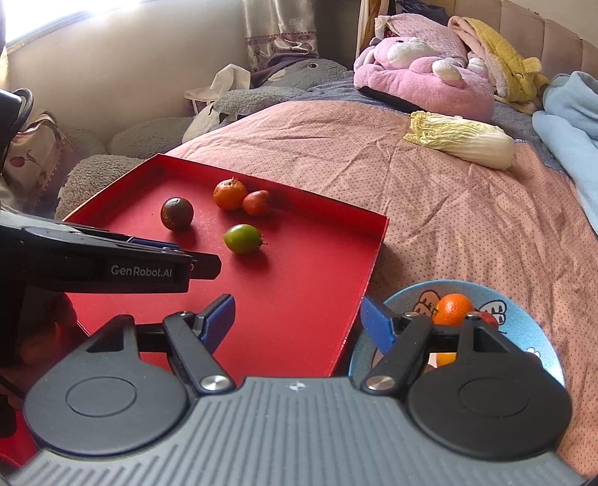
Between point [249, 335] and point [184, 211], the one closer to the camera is point [249, 335].
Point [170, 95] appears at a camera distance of 1.153 m.
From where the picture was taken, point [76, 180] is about 0.592 m away.
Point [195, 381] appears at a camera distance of 0.055 m.
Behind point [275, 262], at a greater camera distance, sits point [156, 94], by 0.823 m.
